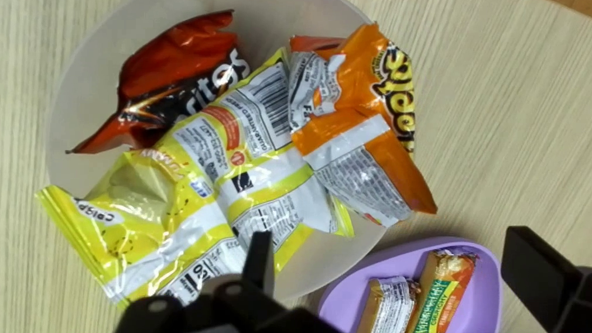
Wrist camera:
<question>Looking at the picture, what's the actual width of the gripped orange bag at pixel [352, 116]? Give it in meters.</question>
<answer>0.061 m</answer>
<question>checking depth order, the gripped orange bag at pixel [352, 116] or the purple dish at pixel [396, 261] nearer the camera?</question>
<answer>The gripped orange bag</answer>
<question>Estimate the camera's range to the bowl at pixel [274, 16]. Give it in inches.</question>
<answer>10.3 in</answer>
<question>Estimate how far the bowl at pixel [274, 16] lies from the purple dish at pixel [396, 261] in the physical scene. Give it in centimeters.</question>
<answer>24.5 cm</answer>
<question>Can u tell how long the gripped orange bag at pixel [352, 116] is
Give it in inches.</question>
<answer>3.4 in</answer>
